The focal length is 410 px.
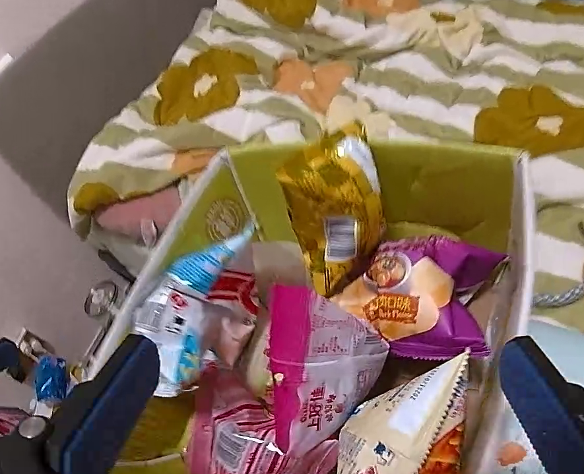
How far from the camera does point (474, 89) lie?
2.327 feet

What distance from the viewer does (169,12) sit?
1128 mm

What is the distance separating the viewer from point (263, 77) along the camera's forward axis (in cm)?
95.2

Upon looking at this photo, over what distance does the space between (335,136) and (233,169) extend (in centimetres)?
11.6

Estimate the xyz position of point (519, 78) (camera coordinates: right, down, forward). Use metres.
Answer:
(0.461, -0.325, 0.690)

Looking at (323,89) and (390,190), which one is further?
(323,89)

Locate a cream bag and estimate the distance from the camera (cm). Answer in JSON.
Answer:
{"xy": [392, 462], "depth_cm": 17.4}

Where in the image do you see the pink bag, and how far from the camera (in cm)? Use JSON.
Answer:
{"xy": [319, 370], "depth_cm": 21.5}

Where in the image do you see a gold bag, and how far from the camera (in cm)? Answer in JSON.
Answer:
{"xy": [332, 211], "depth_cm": 26.2}

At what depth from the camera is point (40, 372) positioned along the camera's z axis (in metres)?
0.839

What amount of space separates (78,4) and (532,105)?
1260mm

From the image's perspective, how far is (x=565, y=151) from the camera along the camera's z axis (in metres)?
0.524

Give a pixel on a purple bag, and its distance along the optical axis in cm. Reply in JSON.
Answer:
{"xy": [418, 297], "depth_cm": 24.2}

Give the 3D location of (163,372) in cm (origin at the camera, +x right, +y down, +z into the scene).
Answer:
(-8.0, 8.2, 23.0)

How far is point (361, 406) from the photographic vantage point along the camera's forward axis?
0.229 metres

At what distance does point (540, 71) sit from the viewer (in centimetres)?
67.9

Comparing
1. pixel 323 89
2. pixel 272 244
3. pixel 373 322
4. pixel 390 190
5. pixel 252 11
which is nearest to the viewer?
pixel 373 322

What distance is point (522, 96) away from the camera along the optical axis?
653mm

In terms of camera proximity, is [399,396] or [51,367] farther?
[51,367]

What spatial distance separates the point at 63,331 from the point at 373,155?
133.3 cm

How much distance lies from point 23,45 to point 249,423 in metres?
1.193
